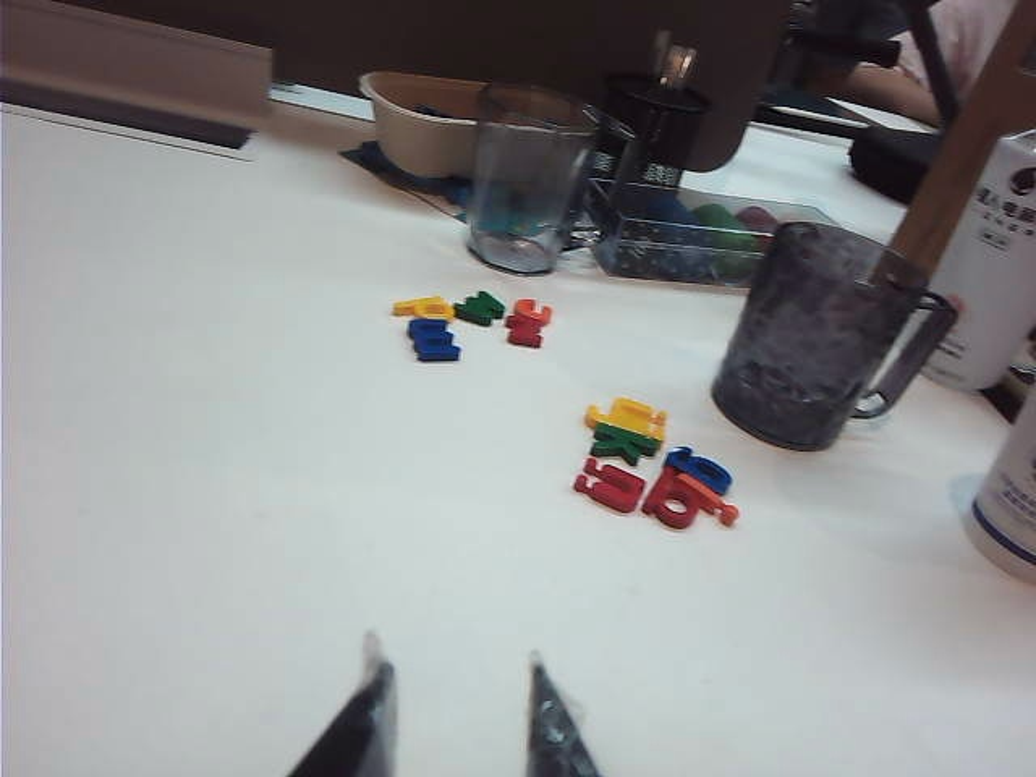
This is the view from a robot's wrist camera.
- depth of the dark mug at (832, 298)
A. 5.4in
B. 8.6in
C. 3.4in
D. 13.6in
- D.
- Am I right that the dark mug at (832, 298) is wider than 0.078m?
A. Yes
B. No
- A.
